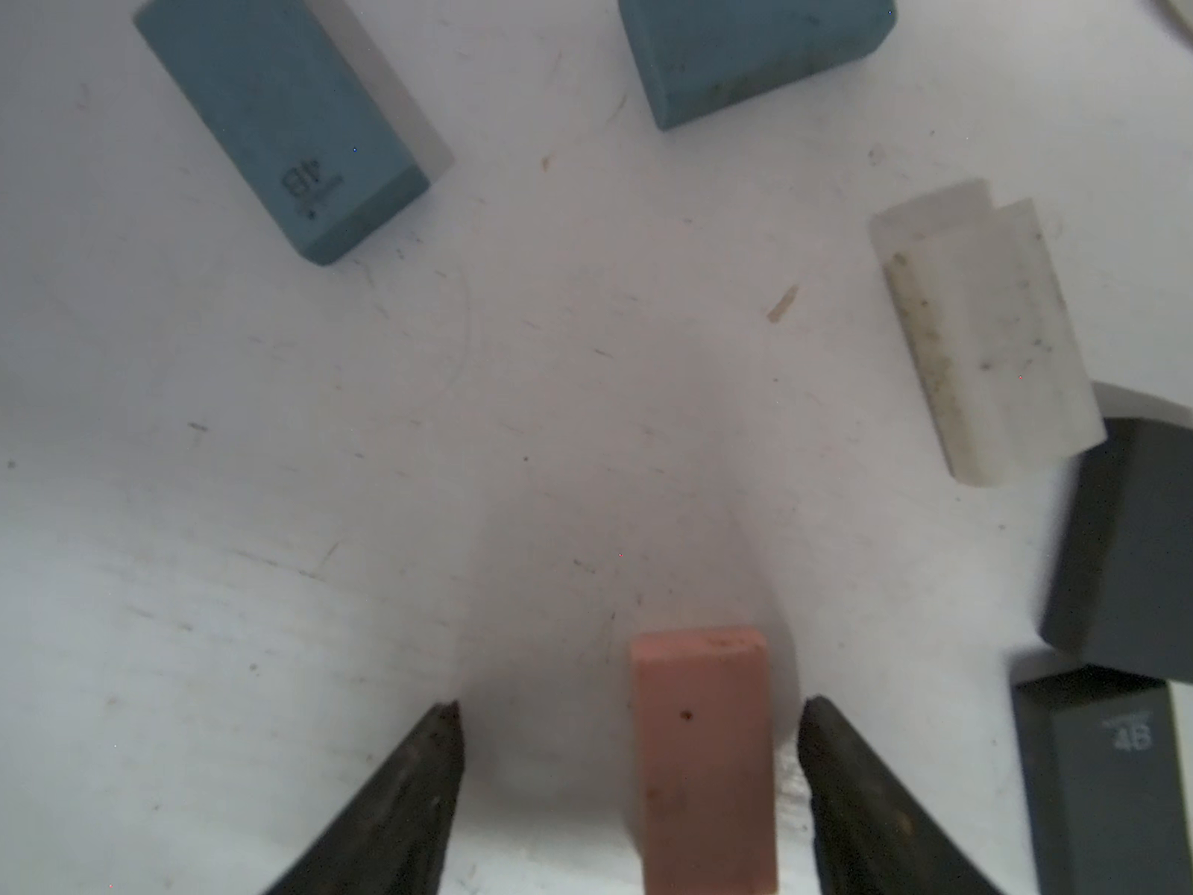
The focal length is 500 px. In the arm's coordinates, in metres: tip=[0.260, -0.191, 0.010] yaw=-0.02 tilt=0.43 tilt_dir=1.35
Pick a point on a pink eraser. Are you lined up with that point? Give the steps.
Pink eraser: pixel (700, 673)
Going straight down, the gripper lands at: (626, 721)
Error right in the picture: about 0.013 m
Error up in the picture: about 0.011 m
Picture right, in the arm's axes = (cos(yaw), sin(yaw)) = (cos(-0.02), sin(-0.02)) = (1.000, -0.020)
Picture up, in the arm's axes = (-sin(yaw), cos(yaw)) = (0.020, 1.000)
Move = error right * picture right + error up * picture up = 0.013 * (1.000, -0.020) + 0.011 * (0.020, 1.000) = (0.013, 0.011) m
Target = tip + move = (0.260, -0.191) + (0.013, 0.011) = (0.273, -0.180) m
Length of the move = sqrt(0.013^2 + 0.011^2) = 0.017 m
Lined up (within 0.02 m)? 0.017 < 0.02, so yes
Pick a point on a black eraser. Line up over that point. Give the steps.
Black eraser: pixel (1143, 554)
Going straight down, the gripper lands at: (626, 721)
Error right in the picture: about 0.096 m
Error up in the picture: about 0.030 m
Picture right, in the arm's axes = (cos(yaw), sin(yaw)) = (cos(-0.02), sin(-0.02)) = (1.000, -0.020)
Picture up, in the arm's axes = (-sin(yaw), cos(yaw)) = (0.020, 1.000)
Move = error right * picture right + error up * picture up = 0.096 * (1.000, -0.020) + 0.030 * (0.020, 1.000) = (0.097, 0.028) m
Target = tip + move = (0.260, -0.191) + (0.097, 0.028) = (0.357, -0.163) m
Length of the move = sqrt(0.097^2 + 0.028^2) = 0.101 m
Lined up before the move (within 0.02 m)? 0.101 >= 0.02, so no
